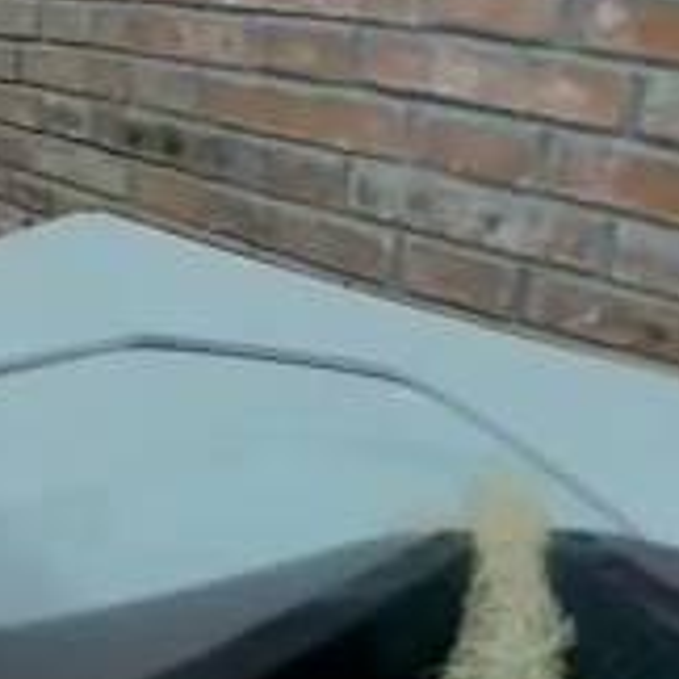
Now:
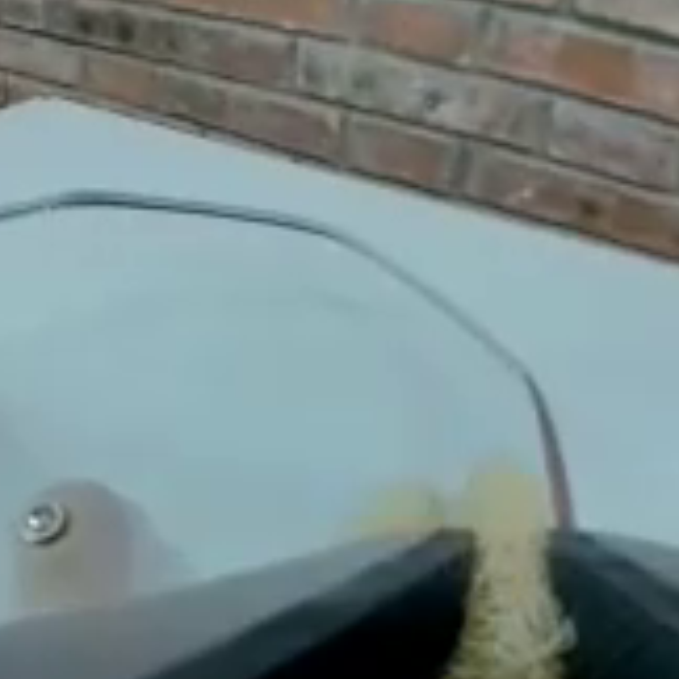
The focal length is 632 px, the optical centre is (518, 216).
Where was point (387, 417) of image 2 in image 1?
hidden
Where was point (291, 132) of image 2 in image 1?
[343, 252]
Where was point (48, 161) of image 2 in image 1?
[94, 283]
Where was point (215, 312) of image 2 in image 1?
[280, 462]
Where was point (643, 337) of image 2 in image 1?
out of view
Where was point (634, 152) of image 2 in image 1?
out of view
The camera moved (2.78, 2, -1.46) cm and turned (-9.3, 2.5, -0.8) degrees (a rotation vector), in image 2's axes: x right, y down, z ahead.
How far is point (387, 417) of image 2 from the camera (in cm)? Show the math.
Same point in image 1: hidden, so can't triangulate
Depth by eye ≈ 26.6 cm
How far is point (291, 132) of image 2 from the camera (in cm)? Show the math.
Same point in image 1: (343, 252)
Lens distortion: too large to triangulate
Depth by eye ≈ 59.1 cm
